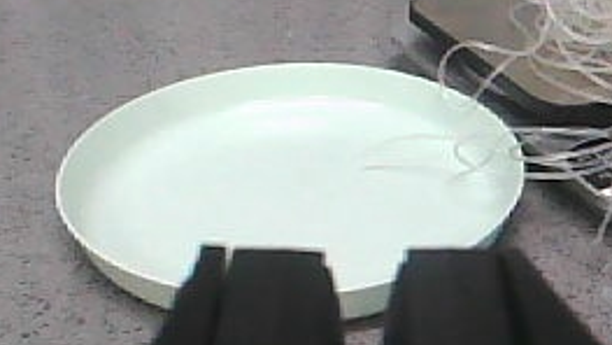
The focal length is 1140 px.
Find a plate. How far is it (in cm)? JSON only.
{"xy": [357, 164], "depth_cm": 48.6}
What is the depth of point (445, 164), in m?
0.481
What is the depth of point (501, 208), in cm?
43.7
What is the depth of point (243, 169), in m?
0.486
